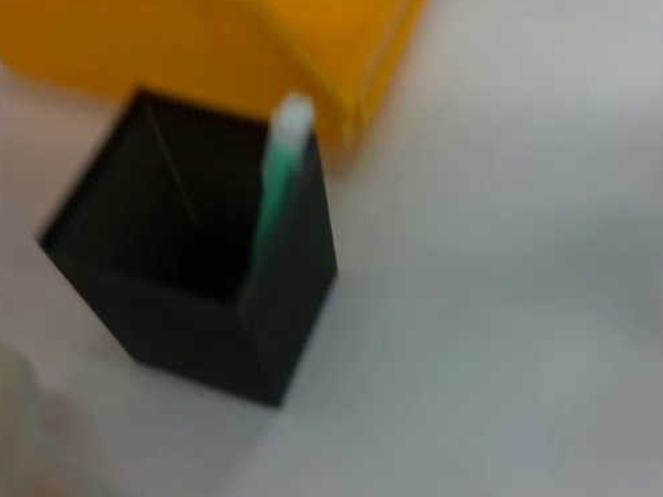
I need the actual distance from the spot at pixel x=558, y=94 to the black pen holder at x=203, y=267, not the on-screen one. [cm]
19.2

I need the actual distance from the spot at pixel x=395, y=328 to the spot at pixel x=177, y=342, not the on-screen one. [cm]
9.6

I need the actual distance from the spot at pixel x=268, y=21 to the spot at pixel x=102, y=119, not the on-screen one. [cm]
13.7

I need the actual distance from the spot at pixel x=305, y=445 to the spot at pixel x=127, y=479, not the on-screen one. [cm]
7.2

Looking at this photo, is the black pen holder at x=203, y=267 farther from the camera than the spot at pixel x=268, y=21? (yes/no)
Yes

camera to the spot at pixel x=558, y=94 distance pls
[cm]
39.9

